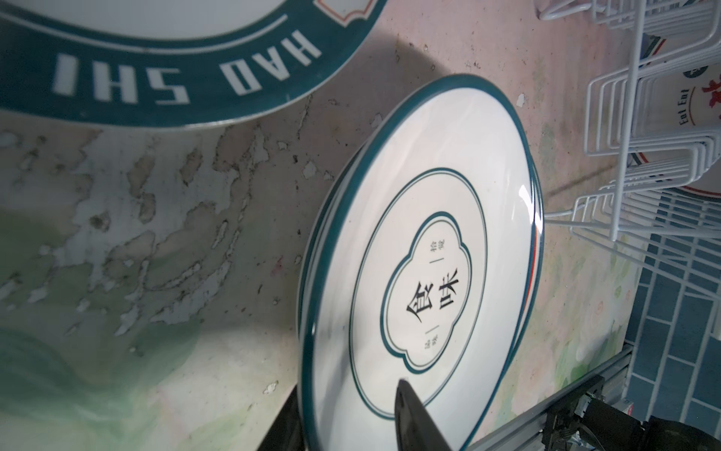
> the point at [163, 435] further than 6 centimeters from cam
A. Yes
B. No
A
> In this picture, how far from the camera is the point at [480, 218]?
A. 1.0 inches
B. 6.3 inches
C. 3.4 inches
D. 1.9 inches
B
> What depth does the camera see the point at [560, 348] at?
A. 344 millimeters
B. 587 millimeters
A
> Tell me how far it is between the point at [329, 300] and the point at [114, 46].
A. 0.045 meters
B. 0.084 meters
B
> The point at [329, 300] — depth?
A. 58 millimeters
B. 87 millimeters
B
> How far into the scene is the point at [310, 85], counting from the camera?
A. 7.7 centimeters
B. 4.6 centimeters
A
